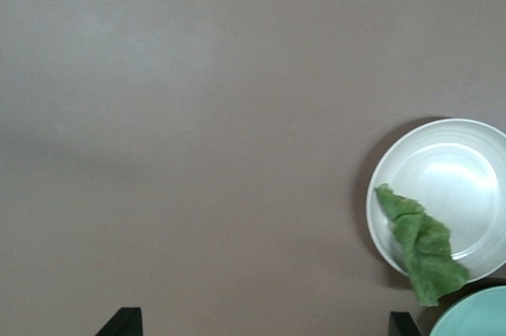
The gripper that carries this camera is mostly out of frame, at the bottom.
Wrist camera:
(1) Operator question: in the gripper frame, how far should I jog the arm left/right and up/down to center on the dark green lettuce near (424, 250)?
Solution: 16.4 cm to the right, 5.6 cm down.
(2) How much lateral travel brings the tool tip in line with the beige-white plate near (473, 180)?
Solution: 22.5 cm to the right.
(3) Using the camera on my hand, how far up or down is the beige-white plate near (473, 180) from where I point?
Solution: 2.5 cm up.
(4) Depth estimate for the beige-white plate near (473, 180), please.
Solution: 49.7 cm.
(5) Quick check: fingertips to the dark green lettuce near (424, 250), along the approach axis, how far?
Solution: 32.1 cm.
